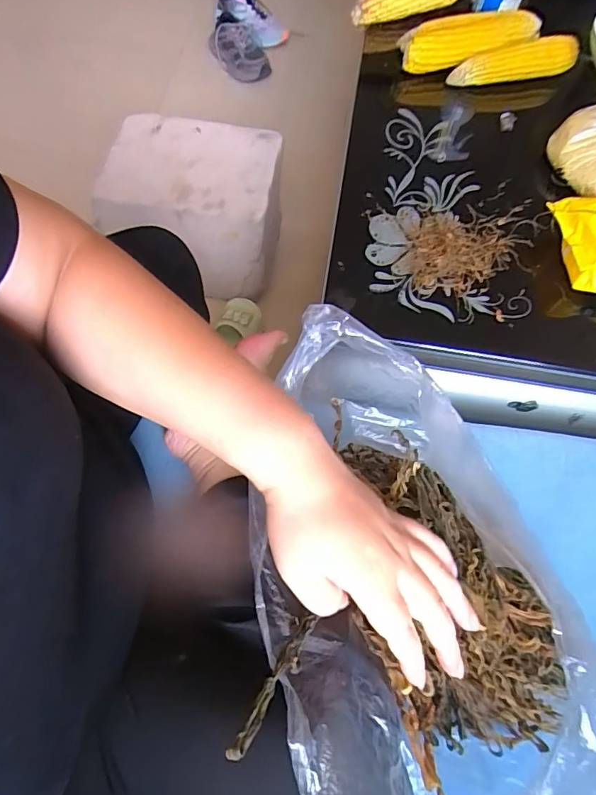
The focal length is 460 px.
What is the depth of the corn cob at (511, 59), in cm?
65.4
